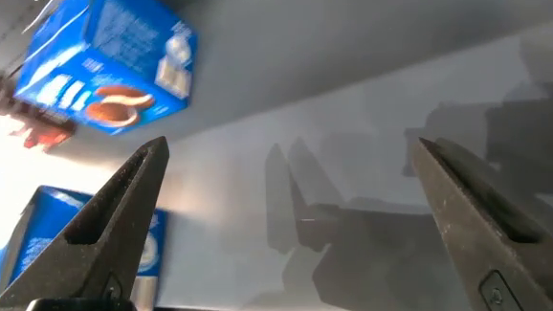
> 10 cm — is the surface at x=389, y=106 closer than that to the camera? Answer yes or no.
No.
